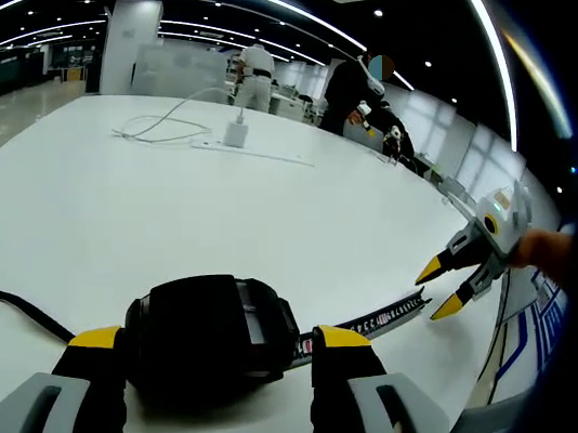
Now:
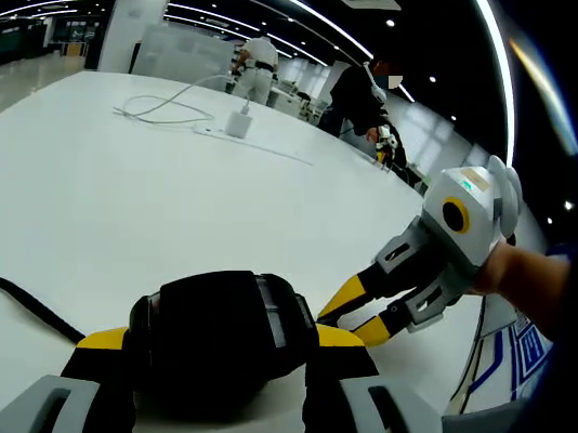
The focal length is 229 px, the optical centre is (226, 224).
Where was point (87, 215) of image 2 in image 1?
[91, 234]
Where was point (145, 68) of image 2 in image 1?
[145, 87]
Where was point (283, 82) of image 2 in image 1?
[283, 87]
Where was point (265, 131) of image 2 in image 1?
[264, 138]
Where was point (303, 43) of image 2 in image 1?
[298, 46]
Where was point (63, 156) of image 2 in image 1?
[67, 180]
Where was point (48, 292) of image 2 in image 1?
[56, 305]
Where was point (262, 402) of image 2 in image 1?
[267, 402]
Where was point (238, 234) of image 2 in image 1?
[237, 240]
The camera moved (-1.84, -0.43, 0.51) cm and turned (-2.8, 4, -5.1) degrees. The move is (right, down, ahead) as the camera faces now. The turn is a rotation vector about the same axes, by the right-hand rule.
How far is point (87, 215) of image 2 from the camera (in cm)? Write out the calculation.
Same point in image 1: (91, 234)
Lens distortion: too large to triangulate
Depth by eye ≈ 18.2 cm
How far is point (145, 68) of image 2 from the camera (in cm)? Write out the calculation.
Same point in image 1: (145, 87)
Lens distortion: too large to triangulate
Depth by eye ≈ 79.6 cm
